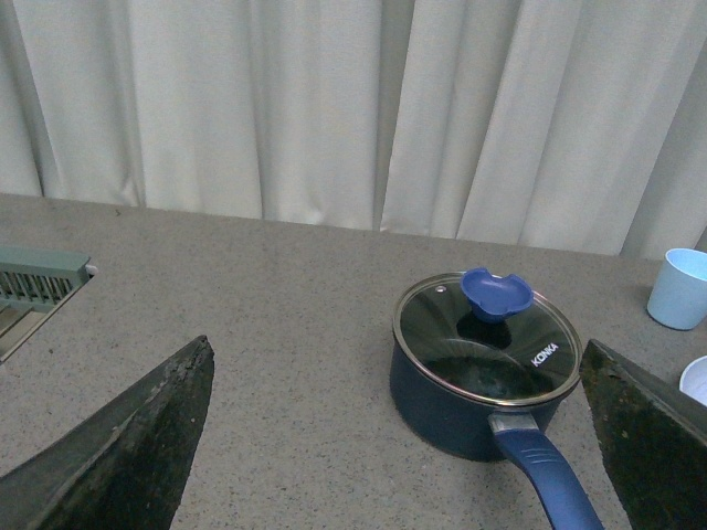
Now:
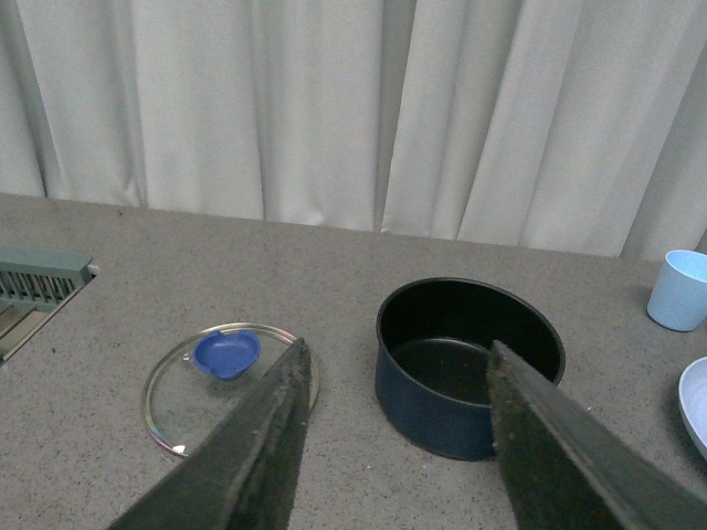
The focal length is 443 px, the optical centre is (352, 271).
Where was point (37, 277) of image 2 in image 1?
[34, 277]
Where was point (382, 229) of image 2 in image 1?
[381, 228]
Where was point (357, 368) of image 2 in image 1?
[356, 368]
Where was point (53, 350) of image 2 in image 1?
[50, 351]
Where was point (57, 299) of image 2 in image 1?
[55, 299]
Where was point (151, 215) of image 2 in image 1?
[149, 215]
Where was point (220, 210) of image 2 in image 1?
[218, 209]
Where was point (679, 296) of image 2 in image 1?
[679, 295]
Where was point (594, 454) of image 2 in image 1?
on the gripper
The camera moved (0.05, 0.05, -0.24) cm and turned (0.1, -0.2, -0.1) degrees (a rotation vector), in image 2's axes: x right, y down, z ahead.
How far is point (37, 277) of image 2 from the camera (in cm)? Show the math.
Same point in image 1: (34, 277)
Lens distortion: small
Corrected for the turn = (34, 277) rotated by (-0.1, 0.2, 0.1) degrees = (36, 277)
Shift in x = 36 - 37 = -1 px, too small to triangulate
Estimated depth ≈ 59.9 cm
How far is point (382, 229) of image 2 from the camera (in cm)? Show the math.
Same point in image 1: (381, 228)
Lens distortion: small
Corrected for the turn = (381, 228) rotated by (-0.1, 0.2, 0.1) degrees = (383, 229)
Shift in x = 383 - 382 = 1 px, too small to triangulate
Estimated depth ≈ 71.9 cm
